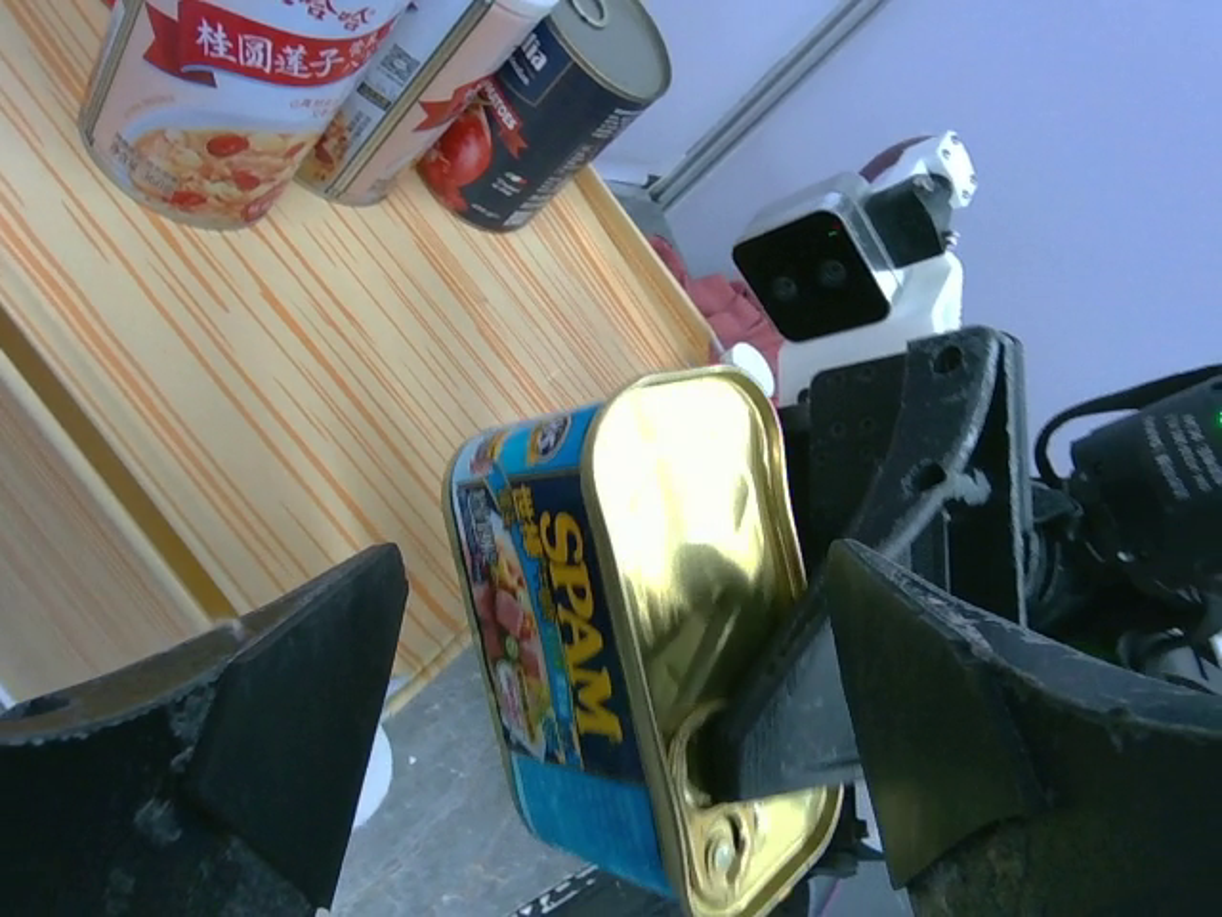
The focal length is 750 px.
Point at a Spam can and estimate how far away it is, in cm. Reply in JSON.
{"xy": [631, 633], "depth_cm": 12.2}
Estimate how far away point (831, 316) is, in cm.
23.5
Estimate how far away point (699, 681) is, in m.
0.133
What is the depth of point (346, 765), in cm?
11.6
